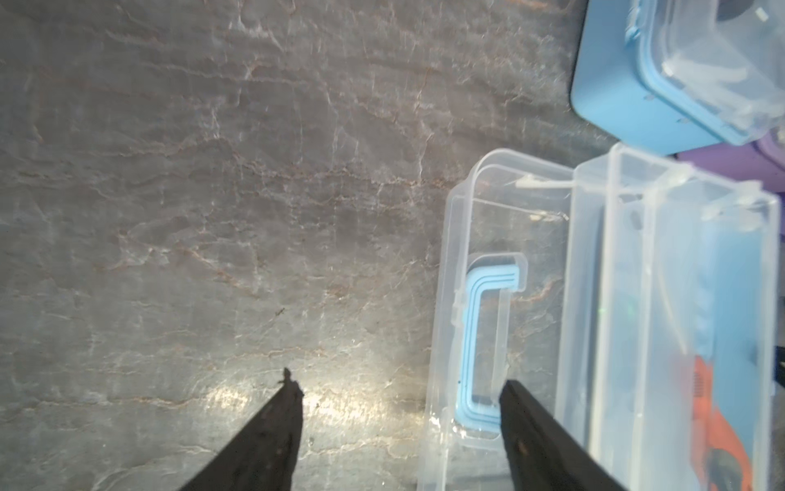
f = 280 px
the lid at (712, 45) side-to-side offset	Right by 226 millimetres.
the lid at (712, 45) camera range	194 millimetres.
